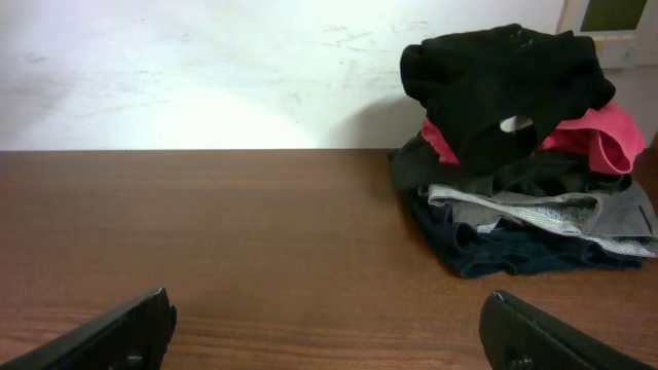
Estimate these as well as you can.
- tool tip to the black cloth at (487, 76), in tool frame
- 15.7 centimeters to the right, 3.2 centimeters up, 27.0 centimeters forward
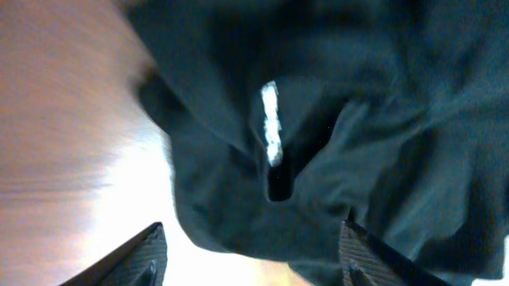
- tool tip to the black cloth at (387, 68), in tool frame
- 7.0 centimeters to the right, 4.8 centimeters up, 6.7 centimeters forward
